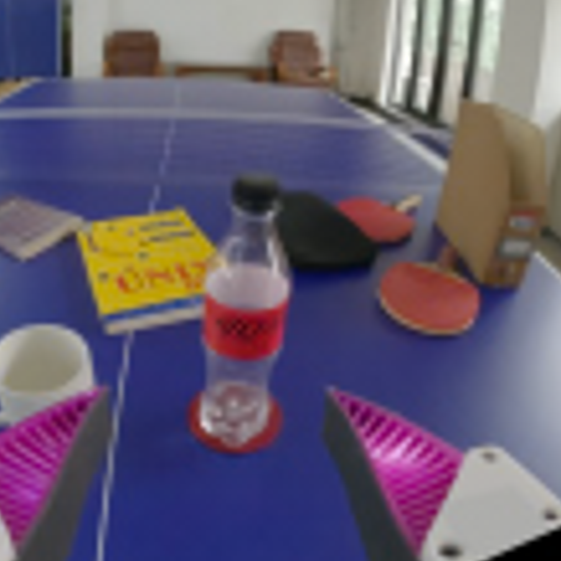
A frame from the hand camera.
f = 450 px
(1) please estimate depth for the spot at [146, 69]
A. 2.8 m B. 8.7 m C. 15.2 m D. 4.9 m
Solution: D
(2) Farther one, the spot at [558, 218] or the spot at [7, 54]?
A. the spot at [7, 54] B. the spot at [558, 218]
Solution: A
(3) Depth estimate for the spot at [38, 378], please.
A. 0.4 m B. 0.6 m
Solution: A
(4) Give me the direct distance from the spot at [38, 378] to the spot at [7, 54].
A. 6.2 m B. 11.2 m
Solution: A
